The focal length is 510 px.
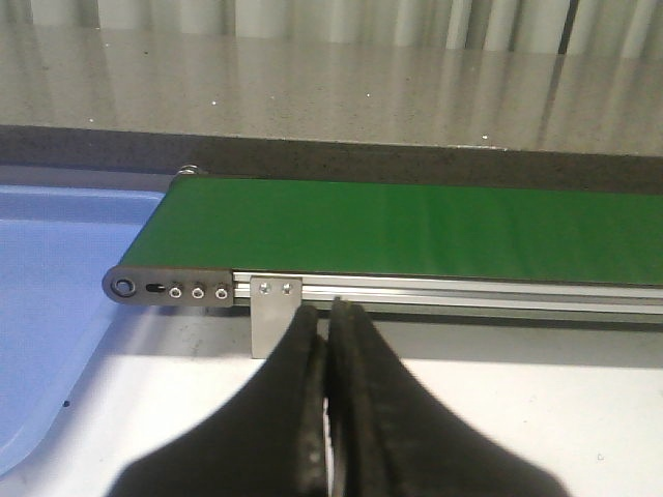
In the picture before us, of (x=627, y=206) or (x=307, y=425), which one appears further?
(x=627, y=206)

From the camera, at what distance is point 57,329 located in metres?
0.37

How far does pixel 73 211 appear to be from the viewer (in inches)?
20.03

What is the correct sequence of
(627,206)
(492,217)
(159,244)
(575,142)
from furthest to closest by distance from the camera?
(575,142)
(627,206)
(492,217)
(159,244)

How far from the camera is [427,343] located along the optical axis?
38.1 centimetres

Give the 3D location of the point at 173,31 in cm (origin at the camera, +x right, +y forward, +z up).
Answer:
(-33.3, 107.1, 40.6)

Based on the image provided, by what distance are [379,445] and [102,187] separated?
51.4 cm

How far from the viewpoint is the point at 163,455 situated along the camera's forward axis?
0.197 ft

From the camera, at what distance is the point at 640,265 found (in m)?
0.36

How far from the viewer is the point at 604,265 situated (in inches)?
13.92

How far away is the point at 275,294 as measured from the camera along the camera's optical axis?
1.087ft

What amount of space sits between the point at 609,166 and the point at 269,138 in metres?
0.33

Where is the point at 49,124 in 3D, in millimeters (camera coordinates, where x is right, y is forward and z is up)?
(-270, 488, 96)

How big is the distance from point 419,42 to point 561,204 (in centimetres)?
75.2

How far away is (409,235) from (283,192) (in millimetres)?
121

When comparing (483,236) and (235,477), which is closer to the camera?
(235,477)

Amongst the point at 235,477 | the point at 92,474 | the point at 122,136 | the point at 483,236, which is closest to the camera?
the point at 235,477

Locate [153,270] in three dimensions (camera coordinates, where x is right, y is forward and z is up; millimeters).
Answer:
(-113, 322, -29)

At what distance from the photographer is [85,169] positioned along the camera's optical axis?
0.51m

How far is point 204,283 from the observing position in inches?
12.81

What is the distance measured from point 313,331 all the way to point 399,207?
0.33 meters

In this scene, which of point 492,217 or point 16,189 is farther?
point 16,189

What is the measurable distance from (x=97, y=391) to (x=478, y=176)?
37.9 centimetres
